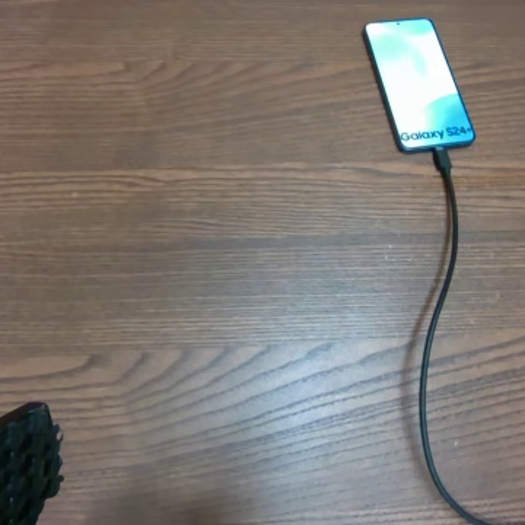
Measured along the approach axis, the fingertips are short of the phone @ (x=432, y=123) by 38.9 centimeters.
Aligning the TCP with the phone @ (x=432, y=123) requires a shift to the right.
